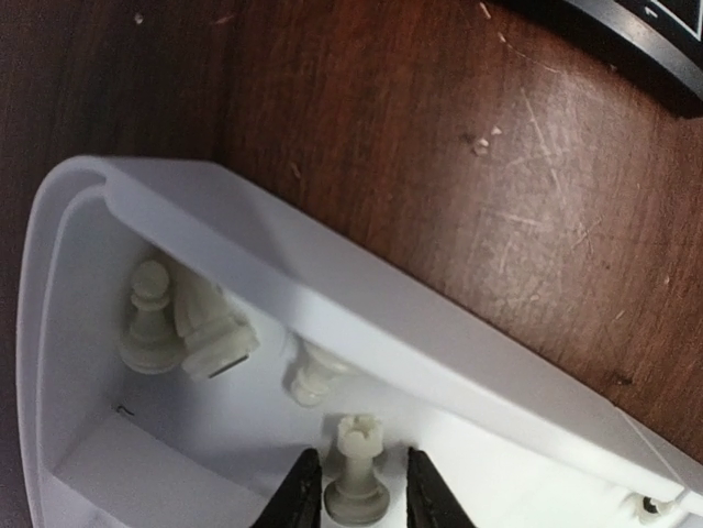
the upright white rook at (356, 479) further than 5 in from cam
No.
What distance is point (646, 139) from the camera at?
Around 2.8 in.
quick check: point (211, 56) or point (249, 507) closer to cam?
Looks like point (211, 56).
